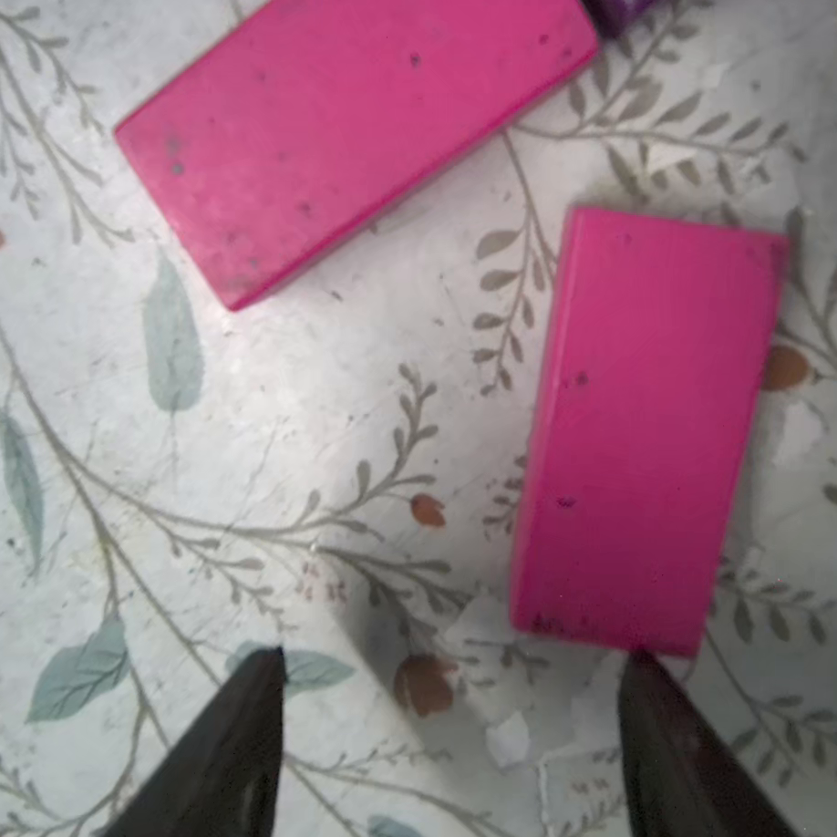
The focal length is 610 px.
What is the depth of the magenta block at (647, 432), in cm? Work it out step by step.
True size ≈ 2.9 cm
Endpoints: (535, 414), (744, 449)
Apparent size = √((744 − 535)² + (449 − 414)²) = 212 px
Depth = focal length × true size / apparent size = 610 × 2.9 / 212 = 8.3 cm
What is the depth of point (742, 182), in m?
0.09
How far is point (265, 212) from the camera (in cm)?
8.3
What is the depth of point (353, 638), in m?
0.11
